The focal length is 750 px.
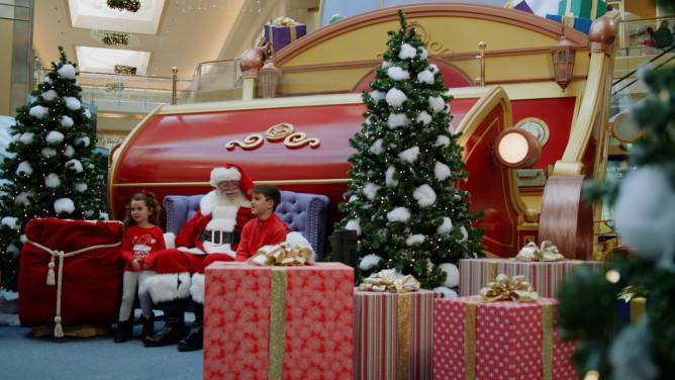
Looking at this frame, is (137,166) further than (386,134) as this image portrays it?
Yes

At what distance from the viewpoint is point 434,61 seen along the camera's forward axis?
23.0ft

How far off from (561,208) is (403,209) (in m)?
1.09

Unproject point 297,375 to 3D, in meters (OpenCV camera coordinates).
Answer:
(-0.16, 0.74, 3.00)

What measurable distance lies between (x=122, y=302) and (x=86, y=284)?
0.98 ft

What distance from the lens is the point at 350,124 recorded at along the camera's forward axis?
6.12m

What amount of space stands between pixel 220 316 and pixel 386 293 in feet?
2.58

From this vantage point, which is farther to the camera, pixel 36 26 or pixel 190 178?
pixel 36 26

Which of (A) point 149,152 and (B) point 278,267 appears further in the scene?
(A) point 149,152

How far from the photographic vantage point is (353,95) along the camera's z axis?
6.46 meters

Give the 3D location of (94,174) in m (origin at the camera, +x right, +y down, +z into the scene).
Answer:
(-2.23, -0.14, 6.90)

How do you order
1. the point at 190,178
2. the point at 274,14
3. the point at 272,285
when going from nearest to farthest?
the point at 272,285 → the point at 190,178 → the point at 274,14

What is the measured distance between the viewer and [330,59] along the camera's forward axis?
7887 mm

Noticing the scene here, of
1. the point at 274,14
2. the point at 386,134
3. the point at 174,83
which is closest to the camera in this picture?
the point at 386,134

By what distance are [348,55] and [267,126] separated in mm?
1711

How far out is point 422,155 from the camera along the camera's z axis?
15.2 feet

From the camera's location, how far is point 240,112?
6848 mm

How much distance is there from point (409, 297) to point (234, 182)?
2.48 metres

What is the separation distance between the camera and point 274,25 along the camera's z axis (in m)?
9.37

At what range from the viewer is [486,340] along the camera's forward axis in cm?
292

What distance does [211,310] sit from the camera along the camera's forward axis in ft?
9.83

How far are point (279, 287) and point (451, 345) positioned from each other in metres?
0.73

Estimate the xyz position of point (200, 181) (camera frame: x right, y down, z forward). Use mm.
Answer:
(-1157, -73, 6359)
